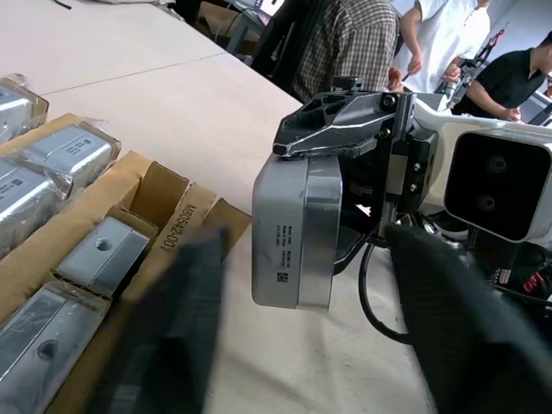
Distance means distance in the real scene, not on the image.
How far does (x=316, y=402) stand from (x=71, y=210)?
0.17 m

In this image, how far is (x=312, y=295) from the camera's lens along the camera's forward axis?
0.351 feet

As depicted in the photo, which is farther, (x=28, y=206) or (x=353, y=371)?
(x=353, y=371)

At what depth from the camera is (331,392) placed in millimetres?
205

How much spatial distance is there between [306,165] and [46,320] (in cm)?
10.0

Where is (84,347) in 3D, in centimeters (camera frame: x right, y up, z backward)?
(-6.5, -4.6, -11.6)

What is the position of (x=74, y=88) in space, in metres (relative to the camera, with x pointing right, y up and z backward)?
(-0.174, 0.109, -0.292)

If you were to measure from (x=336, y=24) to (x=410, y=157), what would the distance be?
87.7 centimetres

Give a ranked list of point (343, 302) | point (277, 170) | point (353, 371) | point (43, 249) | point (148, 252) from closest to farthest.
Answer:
point (277, 170) < point (43, 249) < point (148, 252) < point (353, 371) < point (343, 302)

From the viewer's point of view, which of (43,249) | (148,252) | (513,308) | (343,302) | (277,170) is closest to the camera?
(513,308)

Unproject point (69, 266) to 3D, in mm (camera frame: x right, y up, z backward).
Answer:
(-79, -21, -131)

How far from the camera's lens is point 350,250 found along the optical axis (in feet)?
0.56

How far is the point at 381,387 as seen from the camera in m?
0.23

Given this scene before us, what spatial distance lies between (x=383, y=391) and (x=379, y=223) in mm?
133

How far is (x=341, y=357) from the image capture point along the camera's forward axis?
0.23m

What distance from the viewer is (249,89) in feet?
1.78

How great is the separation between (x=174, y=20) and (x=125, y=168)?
52.4cm

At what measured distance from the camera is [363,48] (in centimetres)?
89.1

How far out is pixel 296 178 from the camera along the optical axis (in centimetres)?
9.9

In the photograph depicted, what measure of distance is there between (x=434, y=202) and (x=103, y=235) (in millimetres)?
157

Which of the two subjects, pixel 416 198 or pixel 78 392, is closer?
pixel 78 392

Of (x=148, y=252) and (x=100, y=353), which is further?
(x=148, y=252)

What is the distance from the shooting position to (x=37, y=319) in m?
0.11
